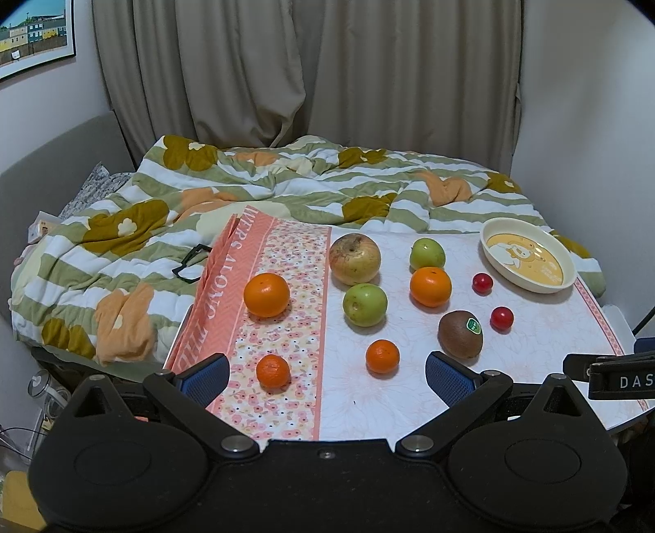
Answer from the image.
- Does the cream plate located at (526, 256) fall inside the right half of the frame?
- yes
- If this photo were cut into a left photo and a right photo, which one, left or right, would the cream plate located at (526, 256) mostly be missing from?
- left
